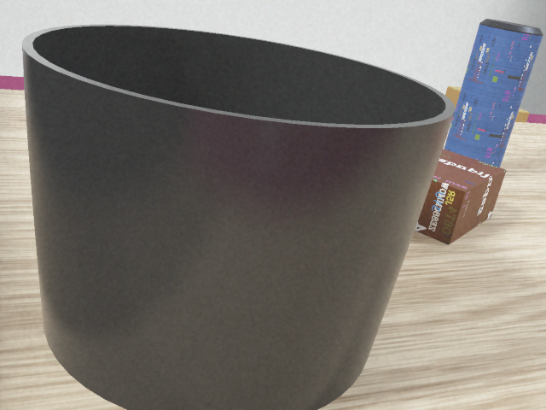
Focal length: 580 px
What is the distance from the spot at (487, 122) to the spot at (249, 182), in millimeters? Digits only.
402

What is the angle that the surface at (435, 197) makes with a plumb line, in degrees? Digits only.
0

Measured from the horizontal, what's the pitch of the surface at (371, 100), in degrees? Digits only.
88

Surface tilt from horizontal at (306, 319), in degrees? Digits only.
86

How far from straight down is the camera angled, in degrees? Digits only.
67

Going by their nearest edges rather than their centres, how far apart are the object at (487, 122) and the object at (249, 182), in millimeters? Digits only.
254

